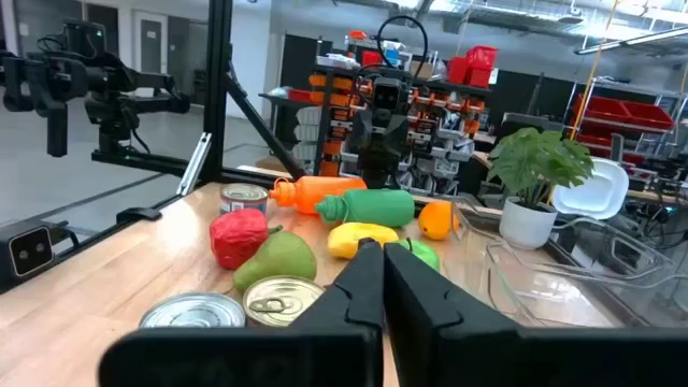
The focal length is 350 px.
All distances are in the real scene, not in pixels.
Distance of the spot at [323, 157] relative to the spot at [667, 224]? Use a full sentence.
The estimated distance from the spot at [323, 157] to the spot at [667, 224] is 2.61 m.
Which one is more in the foreground, the spot at [259, 24] or the spot at [310, 152]? Use a full sentence.
Comparing the spot at [259, 24] and the spot at [310, 152], the smaller distance from the camera belongs to the spot at [310, 152].
Depth of the spot at [323, 157] minus depth of the spot at [467, 71]? Use a full sentence.
Behind the spot at [467, 71], at a greater camera distance, sits the spot at [323, 157], by 0.79 m.
Tell me how far it is between the spot at [664, 183] and the spot at [259, 24]. Use a full sentence.
The actual distance between the spot at [664, 183] and the spot at [259, 24] is close to 4.61 m.
